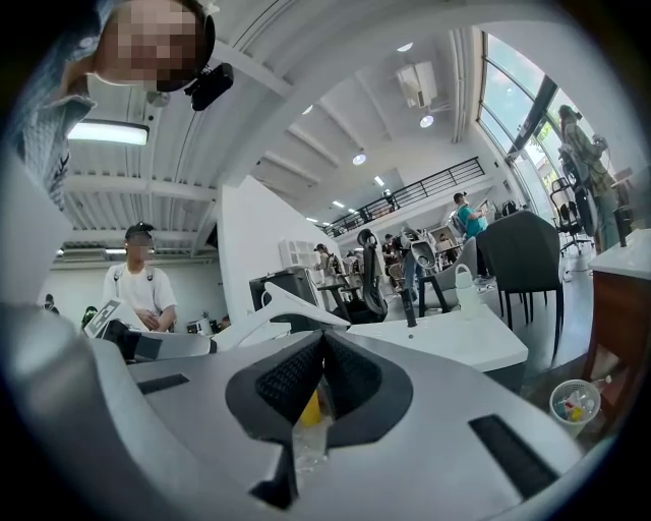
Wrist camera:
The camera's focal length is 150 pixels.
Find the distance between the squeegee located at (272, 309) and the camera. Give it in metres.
about 0.18 meters
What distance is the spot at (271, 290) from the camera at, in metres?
about 0.22 meters
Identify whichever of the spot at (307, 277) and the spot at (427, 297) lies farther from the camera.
the spot at (307, 277)
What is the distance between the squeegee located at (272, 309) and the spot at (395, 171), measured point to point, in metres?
about 7.09 meters
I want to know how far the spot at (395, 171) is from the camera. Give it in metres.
about 5.53 meters
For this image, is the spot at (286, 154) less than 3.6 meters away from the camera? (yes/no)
no
